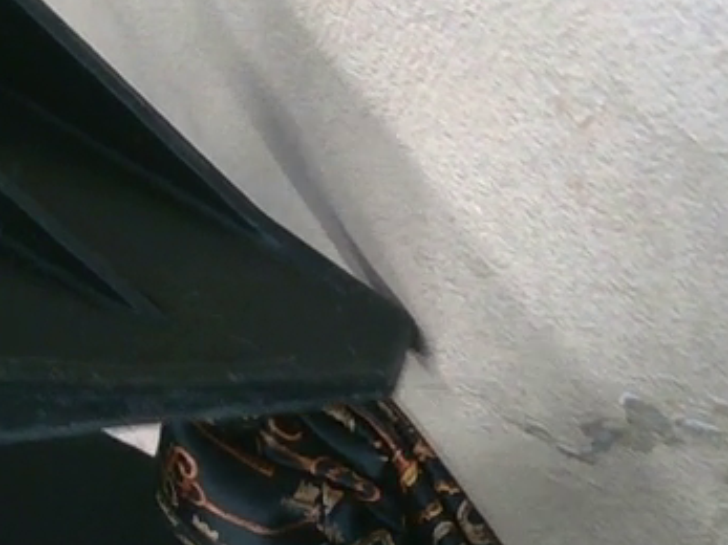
Operator: Which is the more distant of the spot at <257, 386> and the spot at <9, 458>?
Robot: The spot at <9, 458>.
Operator: What's the distance between the spot at <338, 504> and the spot at <592, 17> in mm?
Robot: 82 millimetres.
Operator: How far is the spot at <254, 483> from where the picture was taken in mm?
Robot: 143 millimetres.
Operator: Estimate depth: the spot at <338, 504>. I need it in mm.
Robot: 139 millimetres.
Operator: Of the spot at <483, 281> and the spot at <592, 17>, which lies nearer to the camera?
Robot: The spot at <592, 17>.
Operator: How far from the spot at <254, 483> is the spot at <257, 386> in mm?
Robot: 34 millimetres.
Operator: what is distance of the spot at <97, 336> to the camera
I need it in mm.
Robot: 110 millimetres.
